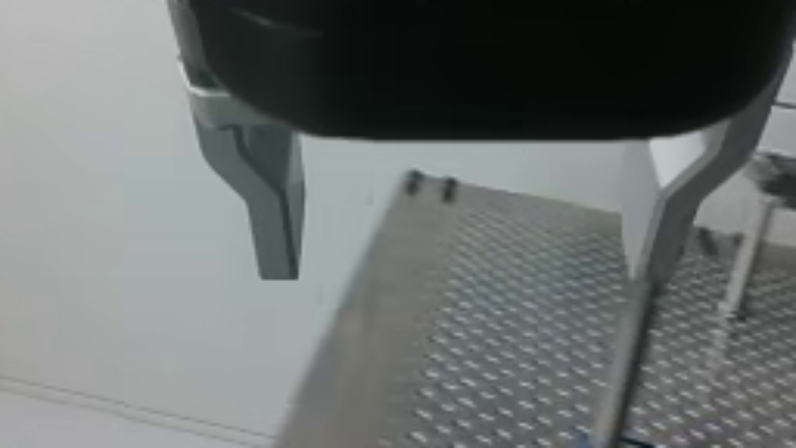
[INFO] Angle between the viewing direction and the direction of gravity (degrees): 66°
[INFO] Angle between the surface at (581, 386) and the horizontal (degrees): 0°
